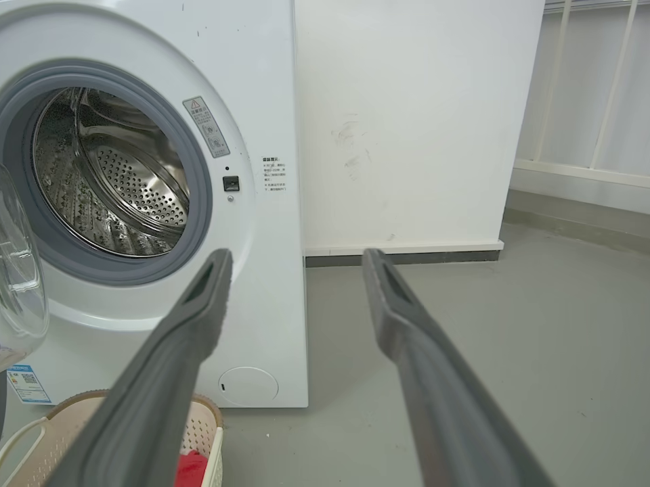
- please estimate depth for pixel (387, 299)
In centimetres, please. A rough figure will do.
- 9cm
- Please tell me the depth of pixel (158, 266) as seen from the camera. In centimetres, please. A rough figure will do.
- 52cm
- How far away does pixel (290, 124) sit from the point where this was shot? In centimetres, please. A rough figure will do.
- 42cm
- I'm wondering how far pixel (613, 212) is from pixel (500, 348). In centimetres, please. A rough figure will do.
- 107cm
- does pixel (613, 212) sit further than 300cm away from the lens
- No
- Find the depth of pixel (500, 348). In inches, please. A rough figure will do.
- 33in
